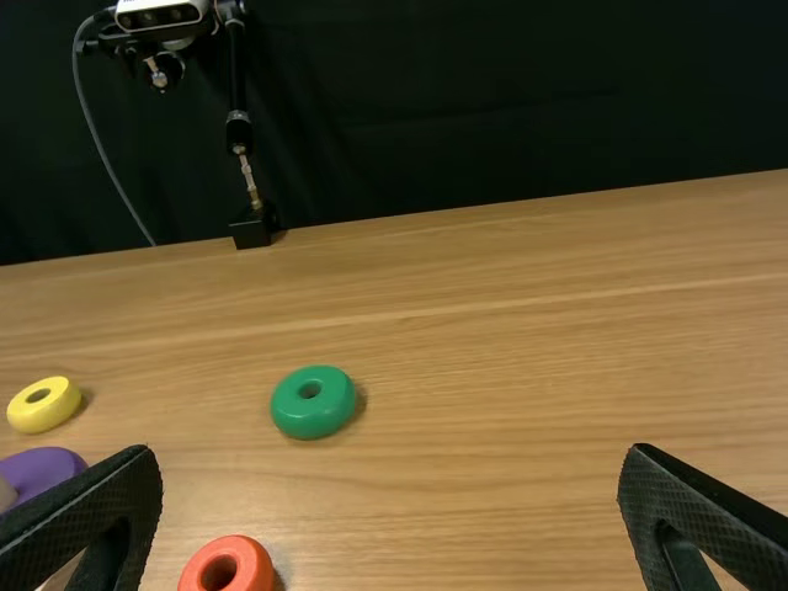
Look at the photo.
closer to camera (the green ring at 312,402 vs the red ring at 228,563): red ring
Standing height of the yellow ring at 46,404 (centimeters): 2.1
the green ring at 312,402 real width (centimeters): 5.6
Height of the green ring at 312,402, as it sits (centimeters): 2.0
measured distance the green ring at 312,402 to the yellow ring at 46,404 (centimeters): 21.1
